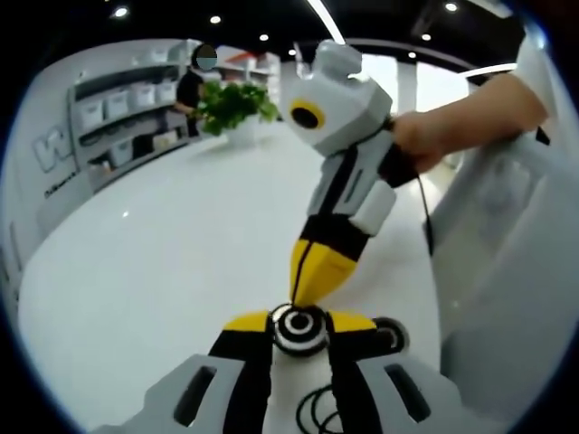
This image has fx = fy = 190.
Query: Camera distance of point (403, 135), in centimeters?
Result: about 12.2 cm
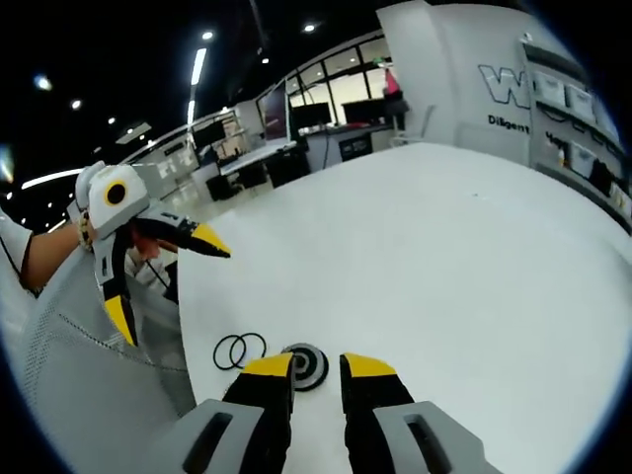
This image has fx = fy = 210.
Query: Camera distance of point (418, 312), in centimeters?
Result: about 18.9 cm
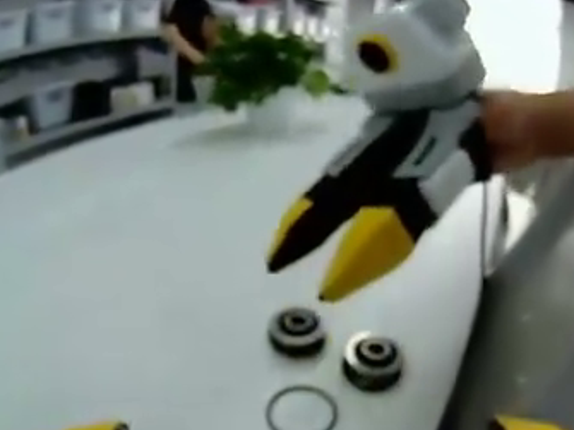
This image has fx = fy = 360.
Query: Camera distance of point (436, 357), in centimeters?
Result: about 24.4 cm
